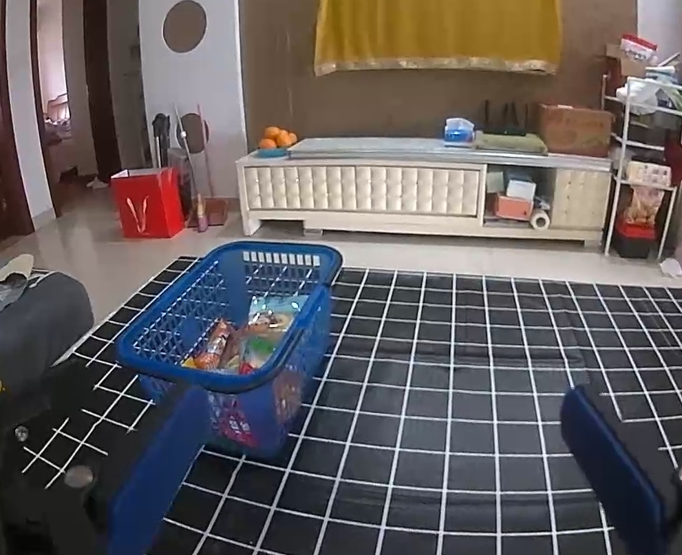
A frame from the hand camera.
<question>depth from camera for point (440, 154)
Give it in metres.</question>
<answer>1.67 metres</answer>
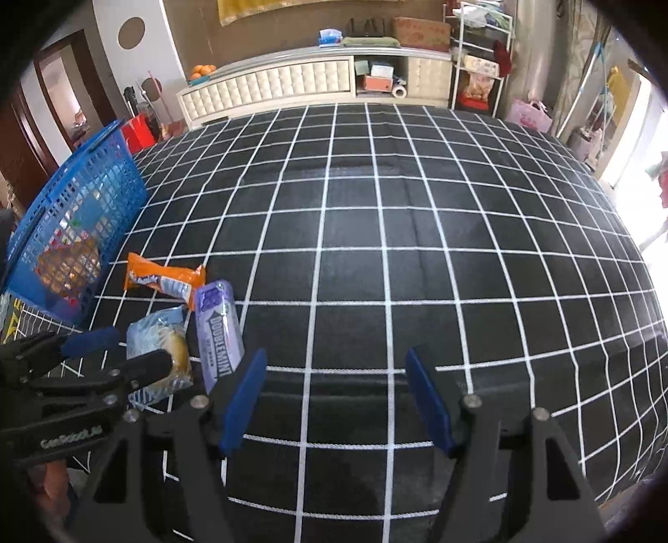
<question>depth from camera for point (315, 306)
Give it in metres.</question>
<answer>0.17 metres</answer>
